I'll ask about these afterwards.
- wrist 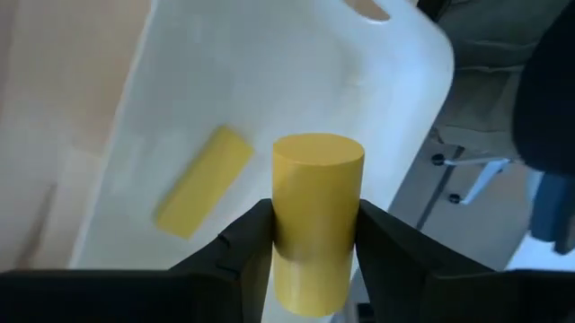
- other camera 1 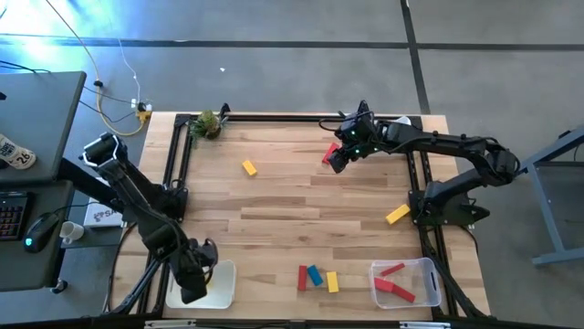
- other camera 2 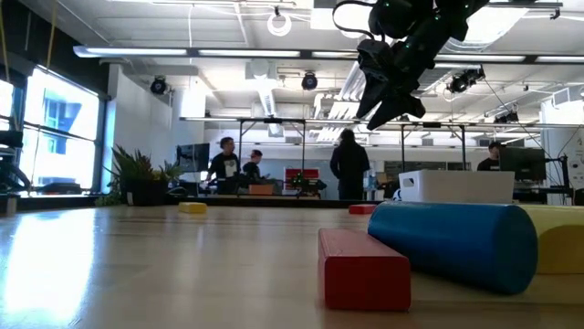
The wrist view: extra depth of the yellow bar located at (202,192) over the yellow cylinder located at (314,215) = 11.3 cm.
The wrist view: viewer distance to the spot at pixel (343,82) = 20.4 cm.
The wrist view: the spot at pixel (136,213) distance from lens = 18.9 cm.
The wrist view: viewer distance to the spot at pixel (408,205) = 142.1 cm.
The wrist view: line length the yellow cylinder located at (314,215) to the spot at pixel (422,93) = 10.7 cm.
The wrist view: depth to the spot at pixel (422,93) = 15.5 cm.
